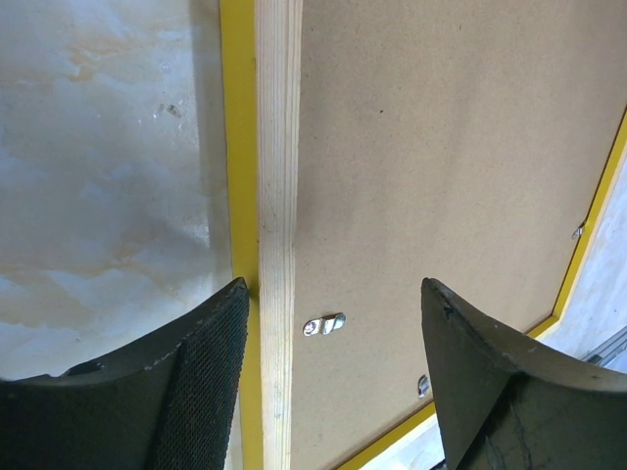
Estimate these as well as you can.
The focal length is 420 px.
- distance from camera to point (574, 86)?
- Approx. 26.3 centimetres
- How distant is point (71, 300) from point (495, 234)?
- Approx. 24.3 centimetres
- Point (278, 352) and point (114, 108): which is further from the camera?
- Point (278, 352)
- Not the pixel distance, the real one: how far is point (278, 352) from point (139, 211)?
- Approx. 8.3 centimetres
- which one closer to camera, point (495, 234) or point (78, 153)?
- Point (78, 153)
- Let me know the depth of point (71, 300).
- Approx. 13.1 centimetres
